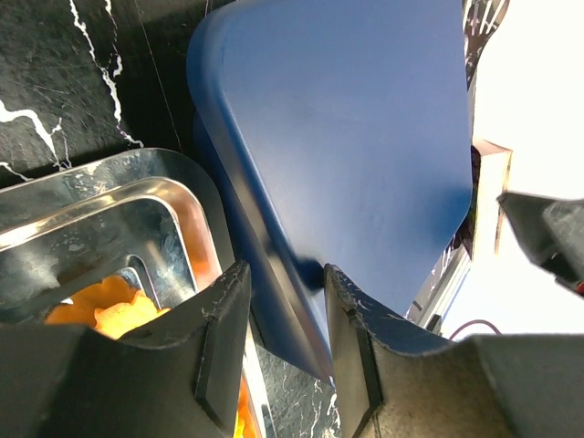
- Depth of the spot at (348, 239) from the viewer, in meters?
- Roughly 0.16 m.
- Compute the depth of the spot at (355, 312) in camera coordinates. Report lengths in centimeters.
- 9 cm, roughly.
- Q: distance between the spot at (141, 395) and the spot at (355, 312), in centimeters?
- 6 cm
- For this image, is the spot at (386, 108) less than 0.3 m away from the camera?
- yes
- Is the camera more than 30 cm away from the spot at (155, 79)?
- no
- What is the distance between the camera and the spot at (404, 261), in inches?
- Somewhere near 8 in.
